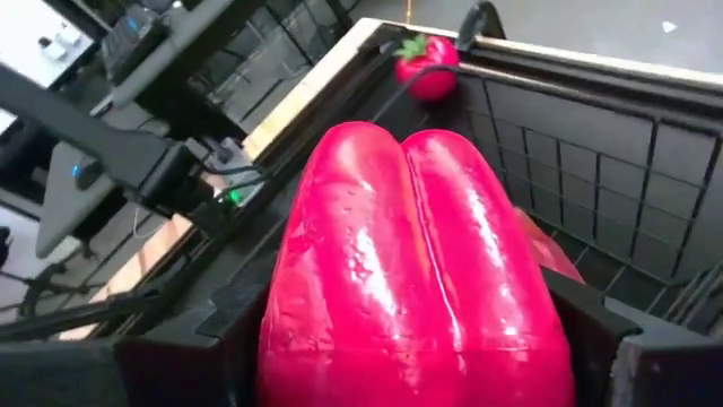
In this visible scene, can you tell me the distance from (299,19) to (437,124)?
10.015ft

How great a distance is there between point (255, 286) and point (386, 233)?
0.032m

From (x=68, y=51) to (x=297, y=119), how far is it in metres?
2.665

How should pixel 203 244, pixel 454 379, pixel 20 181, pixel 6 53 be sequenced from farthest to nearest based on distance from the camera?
pixel 20 181
pixel 6 53
pixel 203 244
pixel 454 379

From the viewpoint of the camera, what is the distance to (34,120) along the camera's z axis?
393 mm

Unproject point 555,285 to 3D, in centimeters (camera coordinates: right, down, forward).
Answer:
(4.1, 1.8, 8.0)

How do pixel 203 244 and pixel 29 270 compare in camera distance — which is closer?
pixel 203 244

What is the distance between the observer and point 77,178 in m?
0.747

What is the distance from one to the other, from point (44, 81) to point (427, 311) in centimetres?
316.5

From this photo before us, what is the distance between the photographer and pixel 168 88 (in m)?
0.700

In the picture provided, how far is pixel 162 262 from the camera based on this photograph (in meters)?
0.552

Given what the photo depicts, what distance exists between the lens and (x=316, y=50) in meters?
2.611

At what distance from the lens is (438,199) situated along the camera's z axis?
3.11 inches

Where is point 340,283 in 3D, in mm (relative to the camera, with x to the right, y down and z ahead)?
(-5, 14, 66)

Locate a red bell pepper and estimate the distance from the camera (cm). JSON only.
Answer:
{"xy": [412, 271], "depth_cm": 6.7}

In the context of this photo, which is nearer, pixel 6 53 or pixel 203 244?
pixel 203 244

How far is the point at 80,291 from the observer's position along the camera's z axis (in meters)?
2.549

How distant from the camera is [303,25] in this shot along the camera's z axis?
2.945 metres
